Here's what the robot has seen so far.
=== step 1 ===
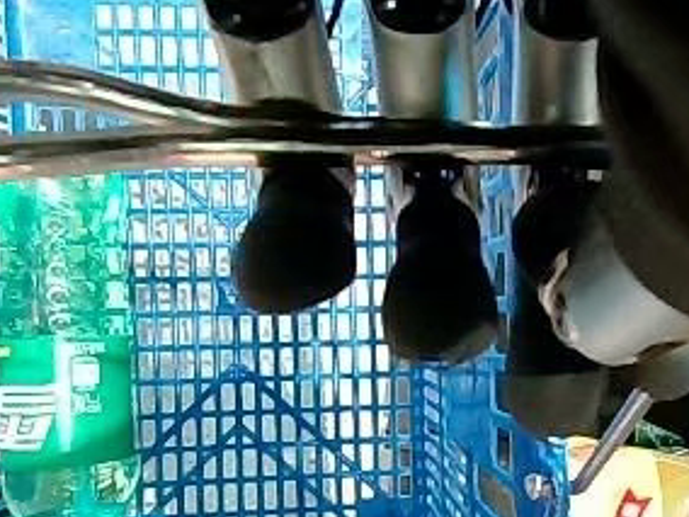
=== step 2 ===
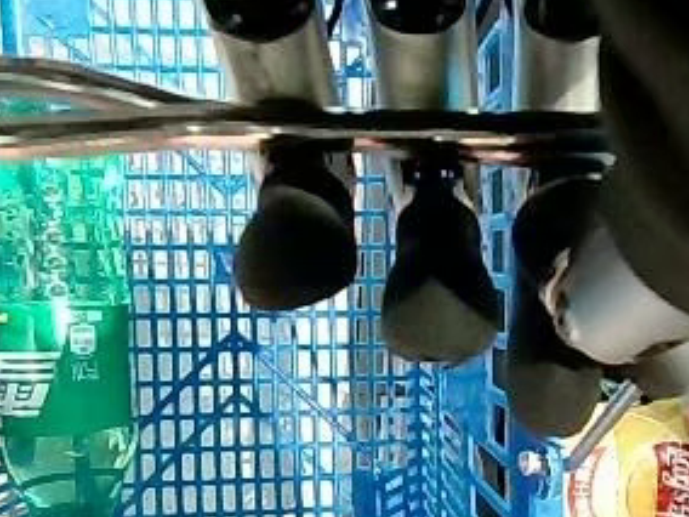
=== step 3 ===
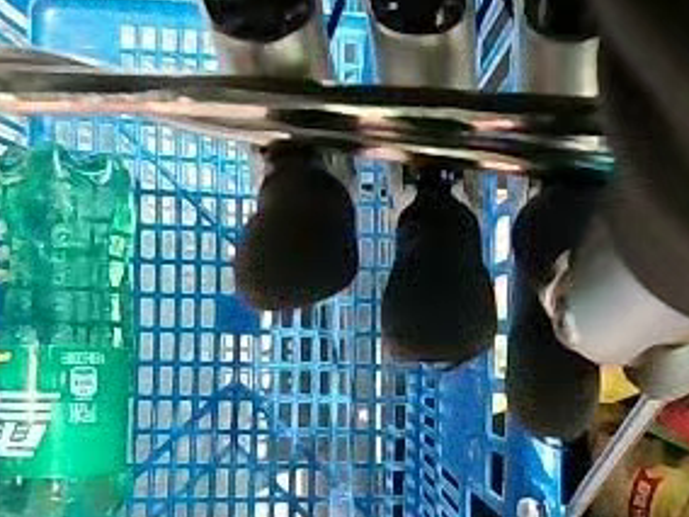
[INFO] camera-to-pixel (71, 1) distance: 42 cm
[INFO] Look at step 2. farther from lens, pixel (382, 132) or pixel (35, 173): pixel (35, 173)
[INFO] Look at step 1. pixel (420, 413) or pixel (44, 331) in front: pixel (44, 331)
